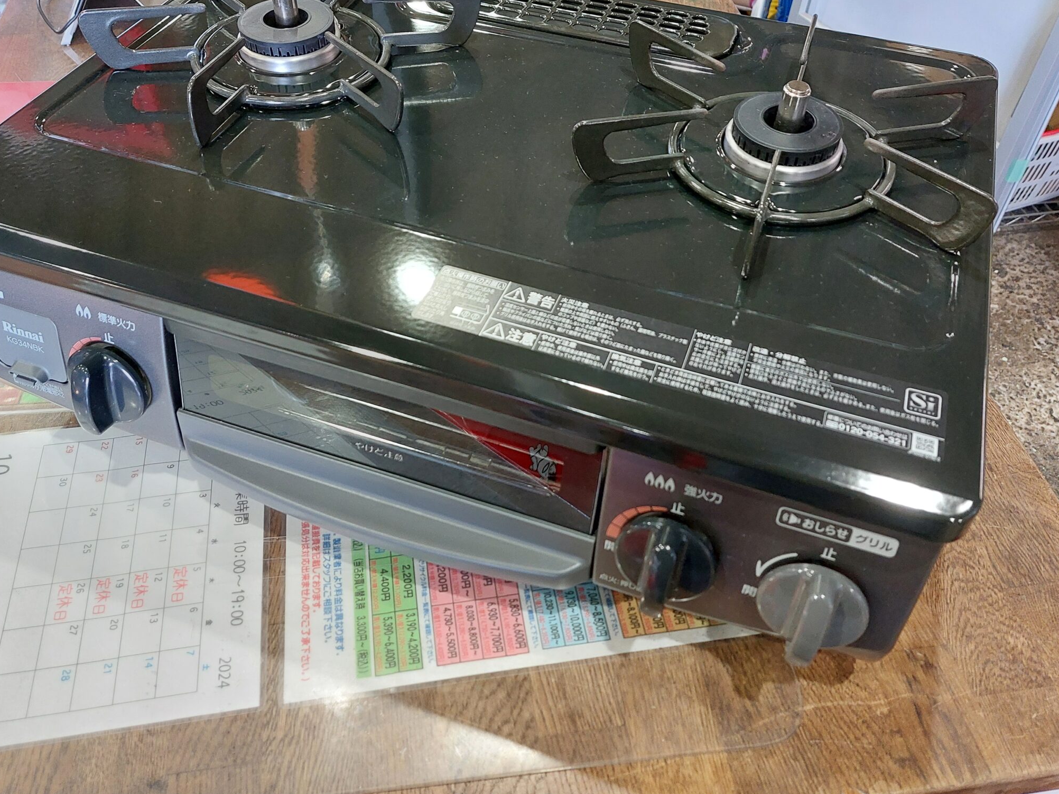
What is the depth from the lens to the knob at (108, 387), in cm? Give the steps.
Opposite edges: (100, 341), (100, 433)
True size across the view: about 5.2 cm
Size in the image = 433 - 341 = 92 px
Focal length: about 940 px
Depth = focal length * true size / size in the image = 940 * 5.2 / 92 = 53.1 cm
